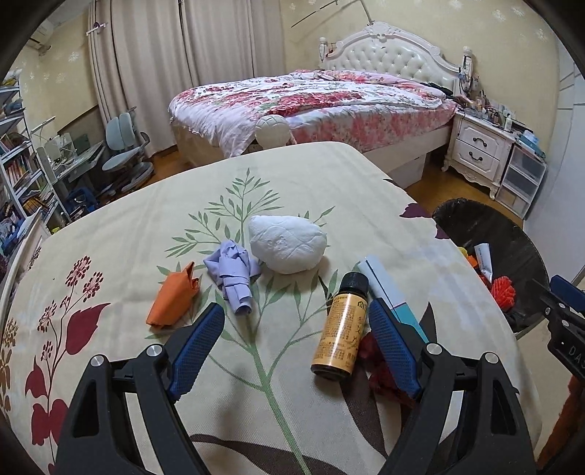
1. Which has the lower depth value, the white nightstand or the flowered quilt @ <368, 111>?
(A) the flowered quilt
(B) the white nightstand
A
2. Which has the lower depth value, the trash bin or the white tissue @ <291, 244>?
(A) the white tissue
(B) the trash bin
A
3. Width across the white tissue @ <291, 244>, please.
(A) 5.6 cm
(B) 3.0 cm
A
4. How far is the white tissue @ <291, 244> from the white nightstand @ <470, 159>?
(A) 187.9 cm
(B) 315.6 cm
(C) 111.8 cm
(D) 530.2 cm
A
